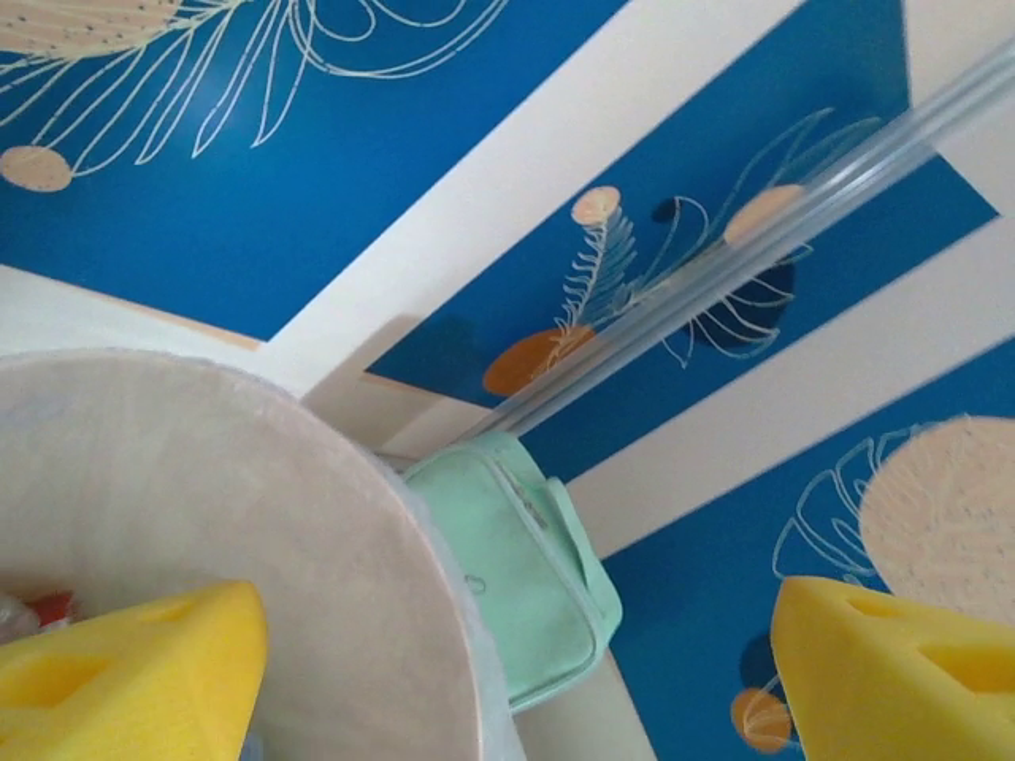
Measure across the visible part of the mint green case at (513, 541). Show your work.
True size: about 24.7 cm
Edges: (467, 442), (577, 680)
Apparent size = sqrt((577 - 467)^2 + (680 - 442)^2) = 262 px
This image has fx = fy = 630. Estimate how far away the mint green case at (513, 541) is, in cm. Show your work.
Distance = focal length * true size / apparent size = 630 * 24.7 / 262 = 59.4 cm
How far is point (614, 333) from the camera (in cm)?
82.4
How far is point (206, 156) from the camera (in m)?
0.419
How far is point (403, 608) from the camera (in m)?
0.335
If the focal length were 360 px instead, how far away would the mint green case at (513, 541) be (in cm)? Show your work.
Distance = focal length * true size / apparent size = 360 * 24.7 / 262 = 33.9 cm
